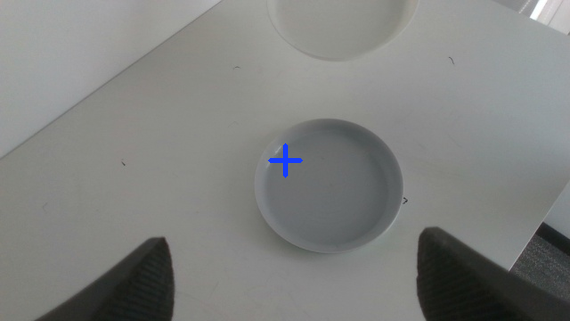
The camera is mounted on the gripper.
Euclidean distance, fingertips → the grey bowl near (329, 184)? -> 40.7 cm
